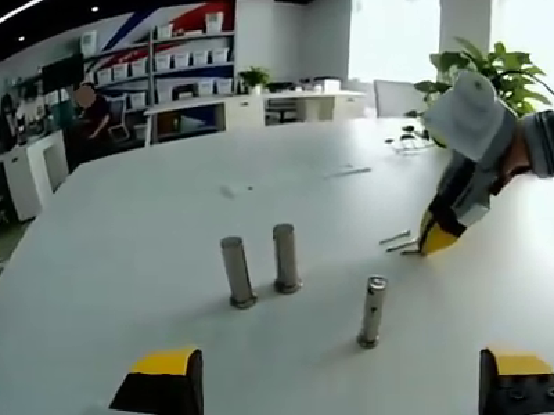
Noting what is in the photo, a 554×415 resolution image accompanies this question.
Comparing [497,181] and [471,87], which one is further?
[497,181]

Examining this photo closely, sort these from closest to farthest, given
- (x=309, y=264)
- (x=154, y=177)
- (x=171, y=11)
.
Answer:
(x=309, y=264) → (x=154, y=177) → (x=171, y=11)

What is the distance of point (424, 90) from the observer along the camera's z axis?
737mm

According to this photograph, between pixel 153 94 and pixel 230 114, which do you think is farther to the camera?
pixel 153 94

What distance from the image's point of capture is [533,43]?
1461mm

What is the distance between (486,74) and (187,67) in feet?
16.315

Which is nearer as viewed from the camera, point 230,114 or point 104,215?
point 104,215

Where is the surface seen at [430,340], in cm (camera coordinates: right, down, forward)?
(12.2, 11.0, 19.8)

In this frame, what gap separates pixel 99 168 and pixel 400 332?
0.908 metres

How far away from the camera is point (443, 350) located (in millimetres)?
186

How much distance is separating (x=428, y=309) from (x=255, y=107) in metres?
2.878

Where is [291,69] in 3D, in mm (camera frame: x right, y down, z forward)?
(188, -2695, 5298)

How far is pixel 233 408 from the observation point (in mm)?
165

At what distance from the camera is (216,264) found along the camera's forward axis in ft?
1.052

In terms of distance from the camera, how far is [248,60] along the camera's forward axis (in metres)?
4.942

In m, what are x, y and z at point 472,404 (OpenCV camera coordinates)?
(0.130, 0.140, 0.135)

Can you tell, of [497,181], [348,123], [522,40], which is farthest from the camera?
[522,40]

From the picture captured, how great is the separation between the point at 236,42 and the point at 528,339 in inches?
220.15

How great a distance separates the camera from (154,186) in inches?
22.74

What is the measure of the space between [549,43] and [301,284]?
2.799 meters

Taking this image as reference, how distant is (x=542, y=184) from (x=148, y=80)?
5362mm

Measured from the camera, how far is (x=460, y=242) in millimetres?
322

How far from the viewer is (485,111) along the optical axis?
176mm
